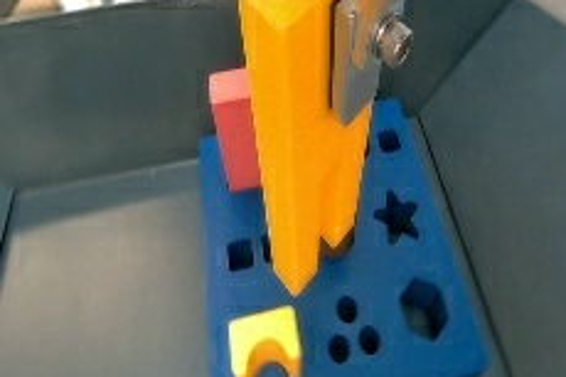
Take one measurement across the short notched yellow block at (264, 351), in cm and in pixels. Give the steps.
Real size ≈ 4.8 cm
Edge pixels: (232, 359), (299, 343)
Size in the image = √((299 - 232)² + (359 - 343)²) = 69 px
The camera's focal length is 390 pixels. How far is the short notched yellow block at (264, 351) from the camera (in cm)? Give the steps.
Distance from the camera = focal length · real size / size in the image = 390 · 4.8 / 69 = 27.1 cm
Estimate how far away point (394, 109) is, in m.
0.439
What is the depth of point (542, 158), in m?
0.371
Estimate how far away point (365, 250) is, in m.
0.361
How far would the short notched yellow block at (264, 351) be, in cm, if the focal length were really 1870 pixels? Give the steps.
Distance from the camera = focal length · real size / size in the image = 1870 · 4.8 / 69 = 130.1 cm
